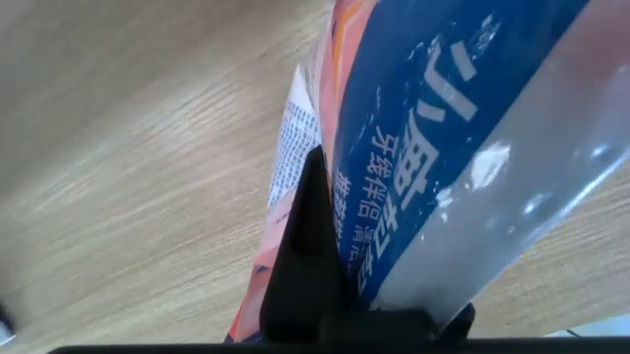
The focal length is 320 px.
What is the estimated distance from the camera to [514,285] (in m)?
0.22

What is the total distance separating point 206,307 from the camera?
0.824ft

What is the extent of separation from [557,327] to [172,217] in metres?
0.29

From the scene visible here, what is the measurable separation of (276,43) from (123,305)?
24.3 centimetres

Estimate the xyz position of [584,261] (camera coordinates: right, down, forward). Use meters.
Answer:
(0.178, 0.057, 0.209)

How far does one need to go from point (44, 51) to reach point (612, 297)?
42.5cm

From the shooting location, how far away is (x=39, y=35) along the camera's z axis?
0.732 ft

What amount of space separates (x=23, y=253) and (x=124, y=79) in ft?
0.61

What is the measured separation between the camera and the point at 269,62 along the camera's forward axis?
0.20 metres

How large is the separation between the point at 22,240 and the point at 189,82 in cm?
20.9

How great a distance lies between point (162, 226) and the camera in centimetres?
24.1

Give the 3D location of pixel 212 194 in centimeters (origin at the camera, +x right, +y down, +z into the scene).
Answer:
(-7.2, 1.3, 22.8)

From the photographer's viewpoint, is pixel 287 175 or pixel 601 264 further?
pixel 601 264

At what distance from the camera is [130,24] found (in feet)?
0.69

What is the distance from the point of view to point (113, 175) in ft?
0.78

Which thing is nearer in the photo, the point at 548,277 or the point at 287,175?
the point at 287,175

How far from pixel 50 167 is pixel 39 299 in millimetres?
126

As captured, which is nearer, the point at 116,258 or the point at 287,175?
the point at 287,175

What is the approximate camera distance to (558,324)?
222mm

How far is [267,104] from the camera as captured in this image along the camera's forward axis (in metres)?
0.21

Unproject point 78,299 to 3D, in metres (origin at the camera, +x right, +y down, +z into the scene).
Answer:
(-0.202, 0.107, 0.272)
